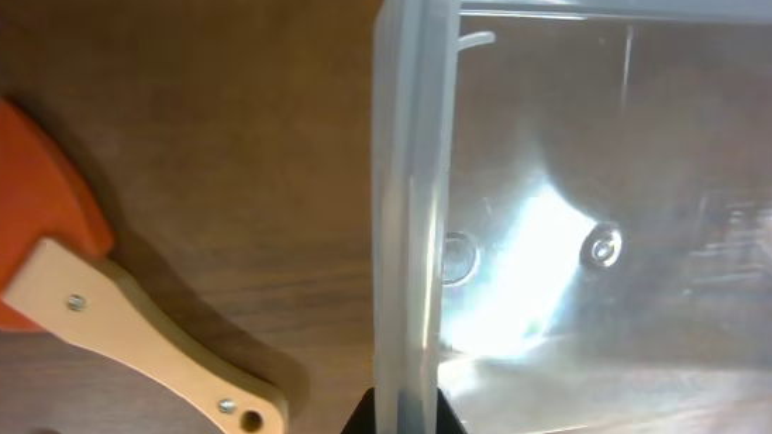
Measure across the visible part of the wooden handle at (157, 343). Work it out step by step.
Physical size ≈ 12.6 cm
Edge pixels: (25, 264), (286, 420)
Size in pixels = √((286 − 25)² + (420 − 264)²) = 304 px
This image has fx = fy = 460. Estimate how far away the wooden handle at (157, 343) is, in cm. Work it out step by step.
Distance = focal length × physical size ÷ size in pixels = 460 × 12.6 ÷ 304 = 19.1 cm
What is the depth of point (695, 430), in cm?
23.0
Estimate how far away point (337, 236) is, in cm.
20.7
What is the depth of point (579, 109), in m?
0.199
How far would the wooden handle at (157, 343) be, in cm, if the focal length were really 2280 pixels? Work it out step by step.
Distance = focal length × physical size ÷ size in pixels = 2280 × 12.6 ÷ 304 = 94.5 cm
